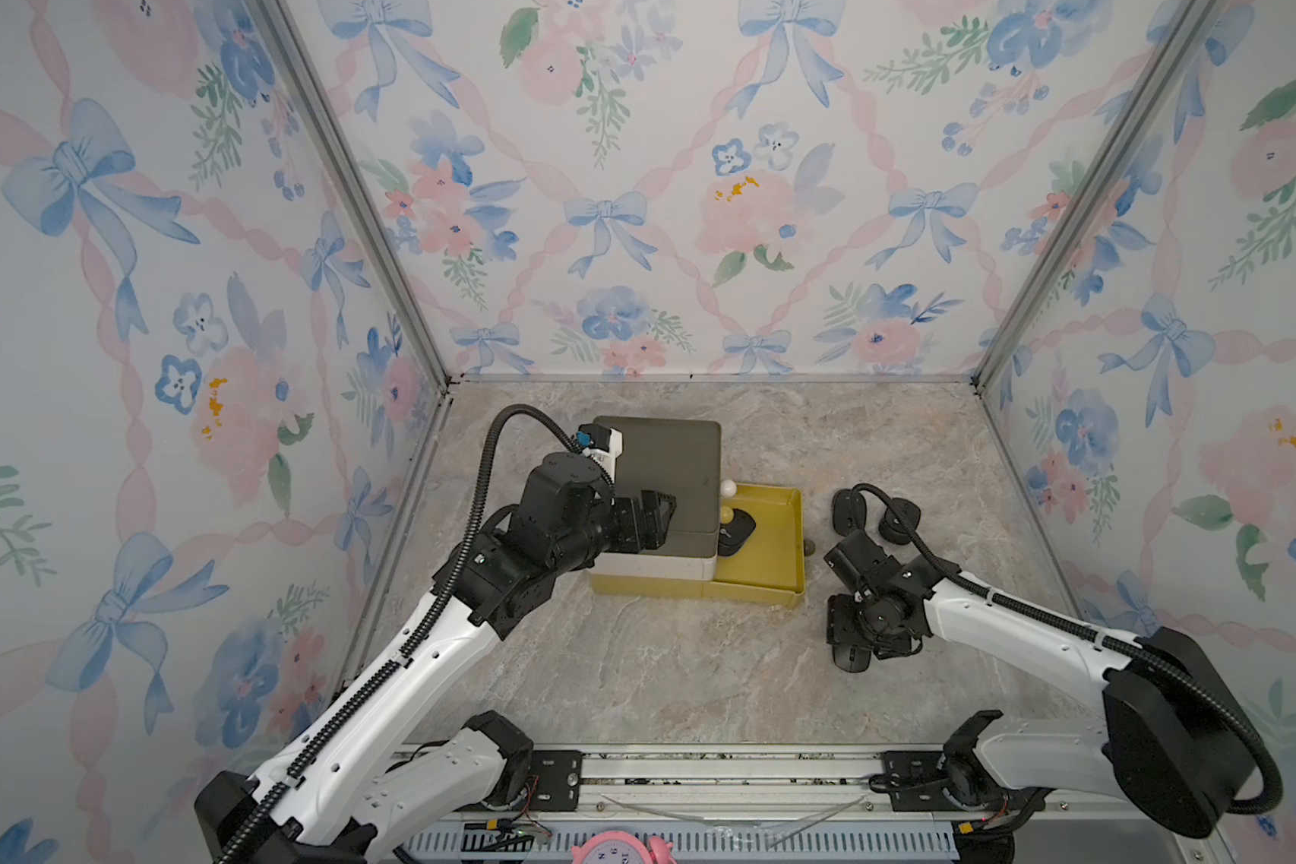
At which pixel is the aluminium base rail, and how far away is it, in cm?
(664, 789), 76.3 cm
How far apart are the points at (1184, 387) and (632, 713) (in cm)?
89.0
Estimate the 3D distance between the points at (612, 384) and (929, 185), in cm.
70.5
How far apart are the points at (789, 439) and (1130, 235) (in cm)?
62.7
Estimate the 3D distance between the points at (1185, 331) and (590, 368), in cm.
101.0
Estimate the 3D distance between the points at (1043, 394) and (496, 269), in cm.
106.0
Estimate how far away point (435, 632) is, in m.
0.458
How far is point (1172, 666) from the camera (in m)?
0.432
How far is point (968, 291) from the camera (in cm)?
110.6
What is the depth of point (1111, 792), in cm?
49.8
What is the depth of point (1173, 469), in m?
0.790
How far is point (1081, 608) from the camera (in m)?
0.968
